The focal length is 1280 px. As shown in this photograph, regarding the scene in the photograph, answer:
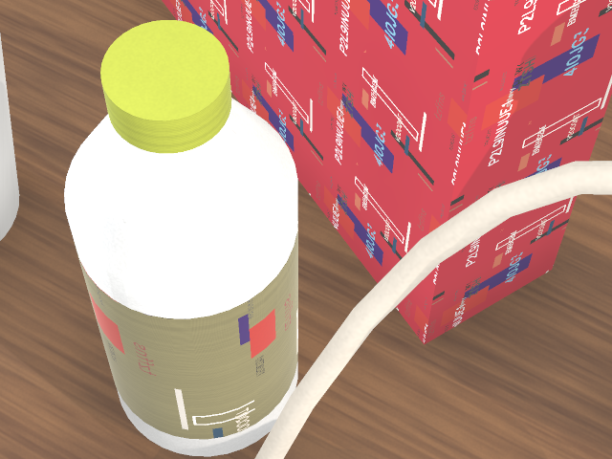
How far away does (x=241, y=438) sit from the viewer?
1.364 feet

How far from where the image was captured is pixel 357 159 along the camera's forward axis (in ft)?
1.36

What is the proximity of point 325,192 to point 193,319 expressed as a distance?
0.13m

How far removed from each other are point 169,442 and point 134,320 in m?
0.08

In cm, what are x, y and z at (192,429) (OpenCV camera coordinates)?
(-3.6, 6.3, 40.3)

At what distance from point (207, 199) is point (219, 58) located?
3.6cm

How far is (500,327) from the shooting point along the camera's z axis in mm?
448

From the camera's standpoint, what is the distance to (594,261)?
0.46 m

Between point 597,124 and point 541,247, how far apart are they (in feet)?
0.21

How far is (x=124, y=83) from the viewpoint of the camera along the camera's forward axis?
29.6 cm

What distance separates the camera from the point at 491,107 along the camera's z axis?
33.4cm

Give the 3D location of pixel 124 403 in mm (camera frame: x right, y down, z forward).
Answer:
(-59, 57, 417)

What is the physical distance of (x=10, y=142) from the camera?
439 millimetres

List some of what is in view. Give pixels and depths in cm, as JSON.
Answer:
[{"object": "bottle", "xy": [188, 244], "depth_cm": 31.9}]

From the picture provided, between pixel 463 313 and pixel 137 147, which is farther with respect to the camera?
pixel 463 313

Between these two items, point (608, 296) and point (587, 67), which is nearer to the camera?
point (587, 67)

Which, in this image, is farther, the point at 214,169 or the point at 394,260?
the point at 394,260

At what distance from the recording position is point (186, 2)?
0.50 metres
